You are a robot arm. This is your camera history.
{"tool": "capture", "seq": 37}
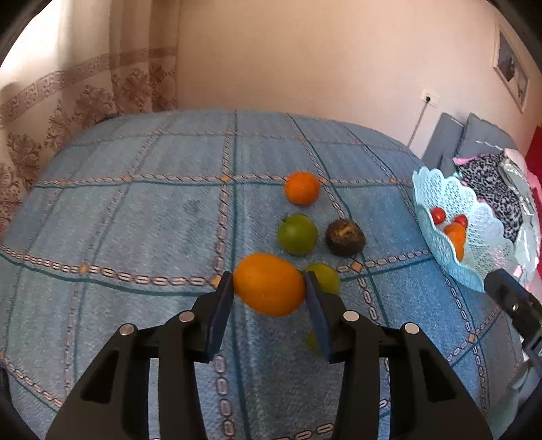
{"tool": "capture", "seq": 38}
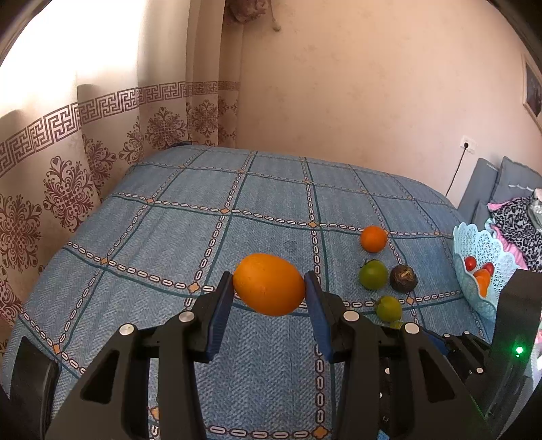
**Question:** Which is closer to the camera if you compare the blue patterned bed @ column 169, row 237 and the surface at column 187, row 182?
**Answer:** The blue patterned bed @ column 169, row 237.

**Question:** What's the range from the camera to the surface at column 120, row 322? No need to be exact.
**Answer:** 6 in.

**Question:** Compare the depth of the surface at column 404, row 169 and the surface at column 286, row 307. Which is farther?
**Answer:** The surface at column 404, row 169.

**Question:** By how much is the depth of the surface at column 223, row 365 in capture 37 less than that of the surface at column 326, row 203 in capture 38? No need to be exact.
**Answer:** 9 in.

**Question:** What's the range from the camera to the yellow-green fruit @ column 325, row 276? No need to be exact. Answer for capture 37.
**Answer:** 6 in.

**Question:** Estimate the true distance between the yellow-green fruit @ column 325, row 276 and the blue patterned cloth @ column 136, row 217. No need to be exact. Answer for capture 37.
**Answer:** 7 in.

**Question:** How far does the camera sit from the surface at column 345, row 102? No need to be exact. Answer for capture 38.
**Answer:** 36 in.

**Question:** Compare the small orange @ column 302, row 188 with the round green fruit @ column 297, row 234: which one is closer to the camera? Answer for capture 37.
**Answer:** The round green fruit.

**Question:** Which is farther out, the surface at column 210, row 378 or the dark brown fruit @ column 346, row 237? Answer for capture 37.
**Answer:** The dark brown fruit @ column 346, row 237.

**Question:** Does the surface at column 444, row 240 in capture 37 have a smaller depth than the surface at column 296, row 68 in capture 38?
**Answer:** Yep.

